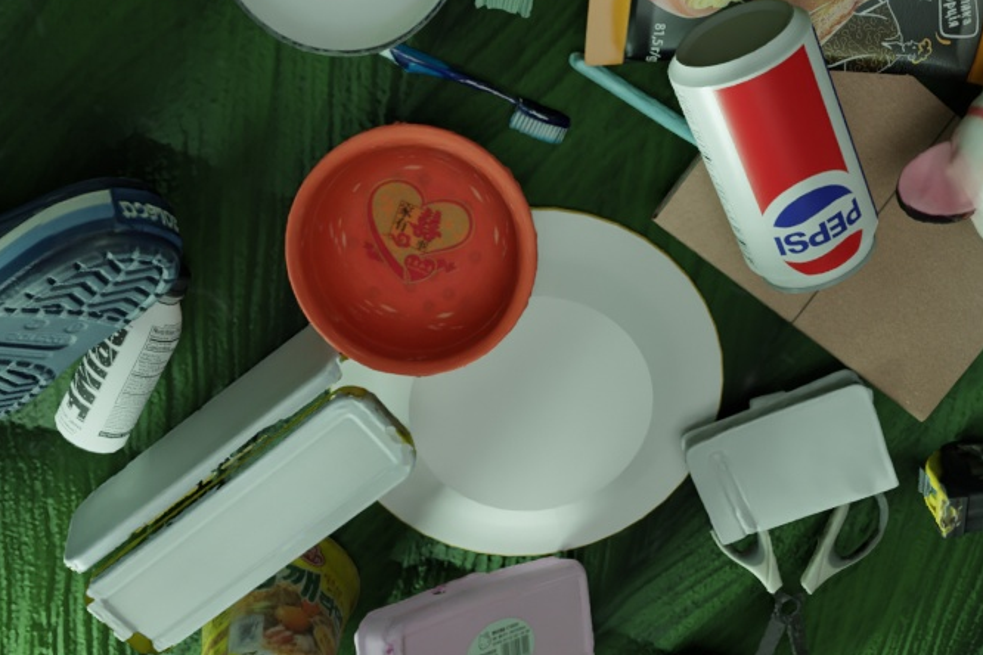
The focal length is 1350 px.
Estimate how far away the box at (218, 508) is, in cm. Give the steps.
Opposite edges: (91, 615), (375, 398)
Actual size ~ 20.1 cm
Apparent size = sqrt((375 - 91)**2 + (615 - 398)**2) = 357 px
Distance from the camera = focal length * actual size / apparent size = 1350 * 20.1 / 357 = 76.0 cm
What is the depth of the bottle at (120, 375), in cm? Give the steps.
Opposite edges: (181, 275), (87, 452)
Actual size ~ 10.9 cm
Apparent size = sqrt((181 - 87)**2 + (452 - 275)**2) = 200 px
Distance from the camera = focal length * actual size / apparent size = 1350 * 10.9 / 200 = 73.6 cm
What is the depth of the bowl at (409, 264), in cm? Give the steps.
Opposite edges: (409, 123), (411, 377)
Actual size ~ 13.3 cm
Apparent size = sqrt((411 - 409)**2 + (377 - 123)**2) = 254 px
Distance from the camera = focal length * actual size / apparent size = 1350 * 13.3 / 254 = 70.7 cm
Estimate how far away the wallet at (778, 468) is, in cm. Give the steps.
Opposite edges: (695, 487), (880, 424)
Actual size ~ 11.6 cm
Apparent size = sqrt((880 - 695)**2 + (487 - 424)**2) = 195 px
Distance from the camera = focal length * actual size / apparent size = 1350 * 11.6 / 195 = 80.3 cm
